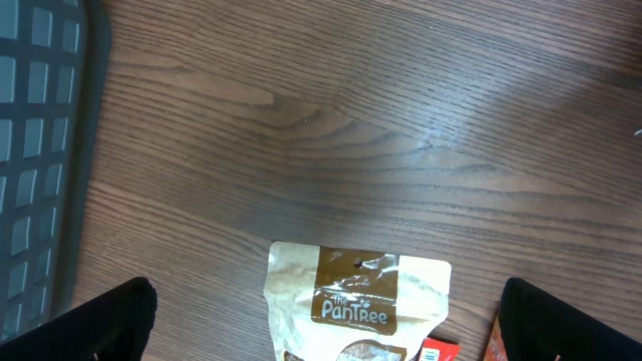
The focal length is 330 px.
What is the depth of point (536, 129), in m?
0.253
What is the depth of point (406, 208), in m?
0.274
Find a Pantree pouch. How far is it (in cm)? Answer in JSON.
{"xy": [357, 301], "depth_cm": 27.1}
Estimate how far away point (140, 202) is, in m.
0.297
